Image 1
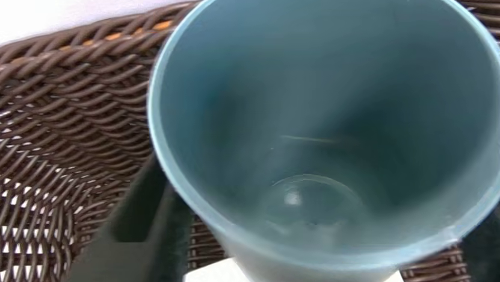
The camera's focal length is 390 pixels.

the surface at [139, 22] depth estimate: 14.7 cm.
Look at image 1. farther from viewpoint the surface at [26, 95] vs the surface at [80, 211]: The surface at [80, 211].
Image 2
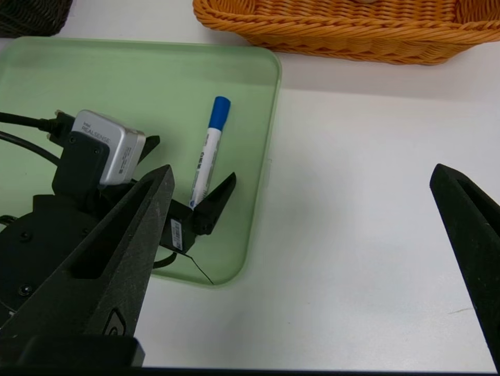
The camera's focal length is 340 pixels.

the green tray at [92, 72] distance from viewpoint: 44.4 cm.
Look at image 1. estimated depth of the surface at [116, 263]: 7.8 cm.
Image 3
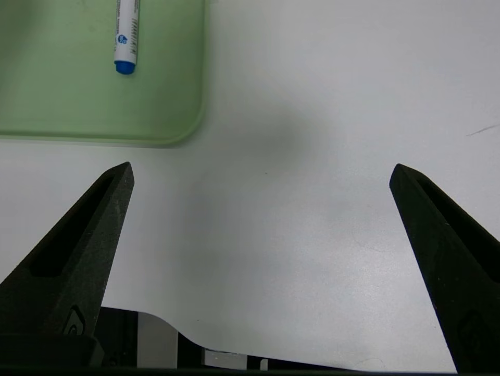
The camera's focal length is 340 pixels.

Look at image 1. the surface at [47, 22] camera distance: 16.2 cm.
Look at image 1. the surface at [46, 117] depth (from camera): 18.5 cm.
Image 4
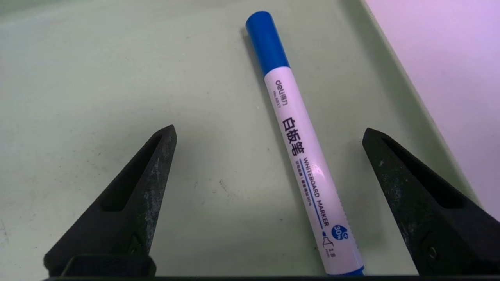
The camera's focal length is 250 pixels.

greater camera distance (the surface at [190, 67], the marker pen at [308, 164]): The surface at [190, 67].
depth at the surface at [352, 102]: 14.1 cm.
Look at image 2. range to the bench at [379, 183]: 33.3 cm.
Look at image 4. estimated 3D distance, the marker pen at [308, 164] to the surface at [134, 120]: 9.9 cm.
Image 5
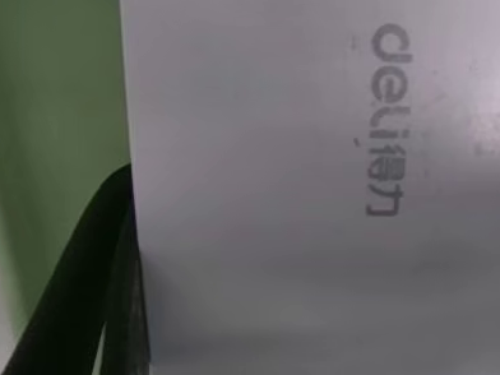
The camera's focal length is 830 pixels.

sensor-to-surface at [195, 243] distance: 11.3 cm.
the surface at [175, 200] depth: 11.1 cm.
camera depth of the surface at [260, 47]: 10.4 cm.
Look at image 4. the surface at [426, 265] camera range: 7.8 cm.
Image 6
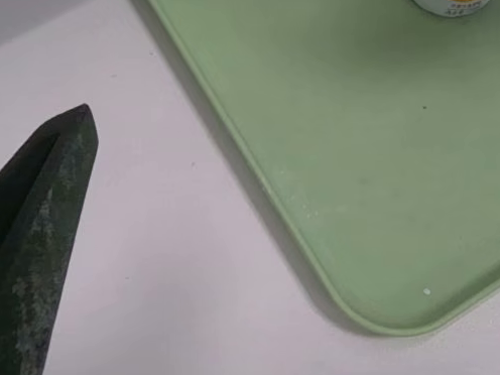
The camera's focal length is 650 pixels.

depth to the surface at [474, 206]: 29.5 cm.
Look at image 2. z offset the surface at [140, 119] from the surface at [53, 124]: 16.2 cm.
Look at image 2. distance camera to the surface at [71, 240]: 21.6 cm.
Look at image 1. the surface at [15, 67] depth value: 15.6 cm.
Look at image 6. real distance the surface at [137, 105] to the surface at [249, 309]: 11.3 cm.
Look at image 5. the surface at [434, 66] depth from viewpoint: 10.3 cm.
